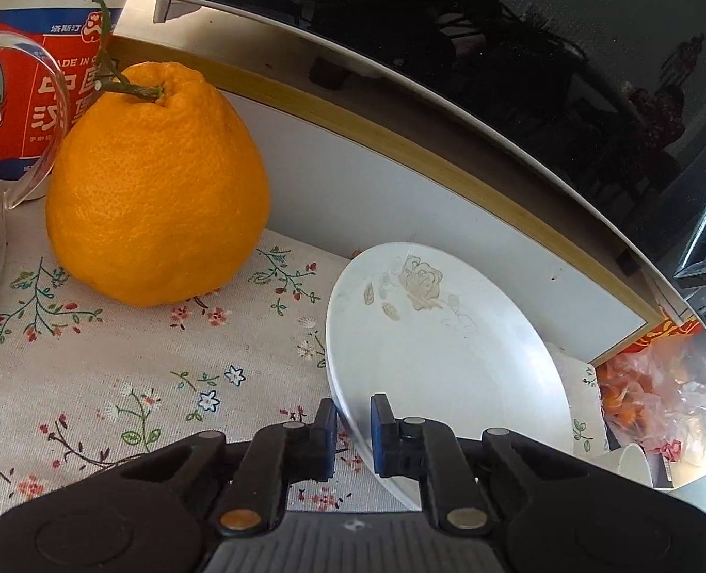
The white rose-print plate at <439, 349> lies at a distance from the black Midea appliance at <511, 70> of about 15.4cm.
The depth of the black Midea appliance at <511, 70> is 13.2cm.
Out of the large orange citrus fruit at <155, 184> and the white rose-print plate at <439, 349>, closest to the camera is the large orange citrus fruit.
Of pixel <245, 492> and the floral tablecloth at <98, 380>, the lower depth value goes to pixel <245, 492>.
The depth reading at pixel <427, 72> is 13.6cm.
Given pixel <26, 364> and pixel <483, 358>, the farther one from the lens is pixel <483, 358>.
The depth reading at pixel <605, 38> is 11.2cm.
